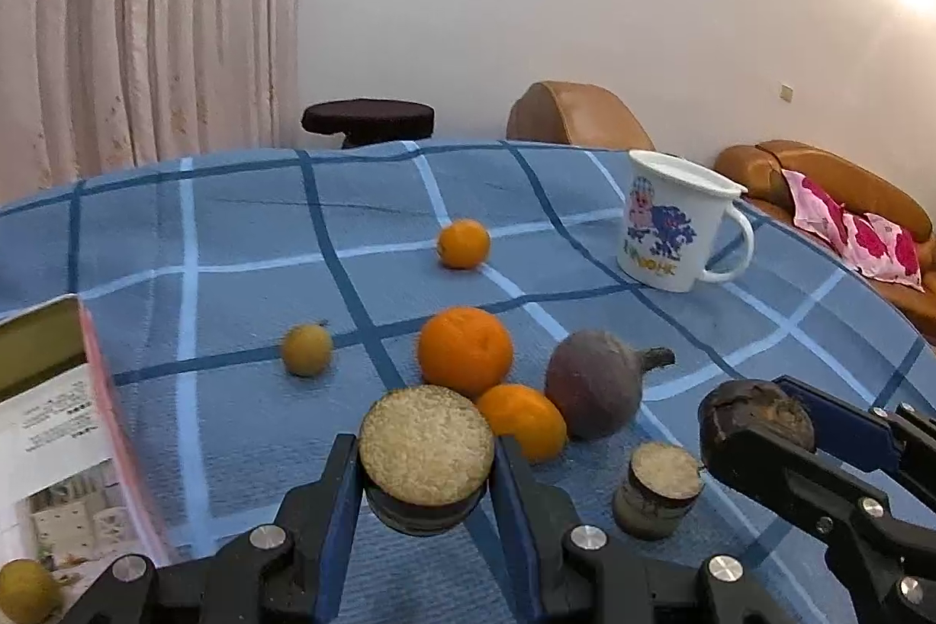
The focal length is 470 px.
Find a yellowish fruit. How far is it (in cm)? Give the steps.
Pixel: (309, 343)
Edge pixels: (307, 323), (307, 377)
Size in the image = 377 - 323 = 54 px
True size ≈ 2.7 cm
Distance from the camera = focal length * true size / size in the image = 470 * 2.7 / 54 = 23.5 cm
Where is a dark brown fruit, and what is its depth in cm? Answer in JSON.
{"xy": [593, 378], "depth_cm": 18.9}
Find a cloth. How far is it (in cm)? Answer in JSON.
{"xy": [194, 265], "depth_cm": 31.3}
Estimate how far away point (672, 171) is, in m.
0.325
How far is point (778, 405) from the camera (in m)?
0.115
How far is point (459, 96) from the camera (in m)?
2.316
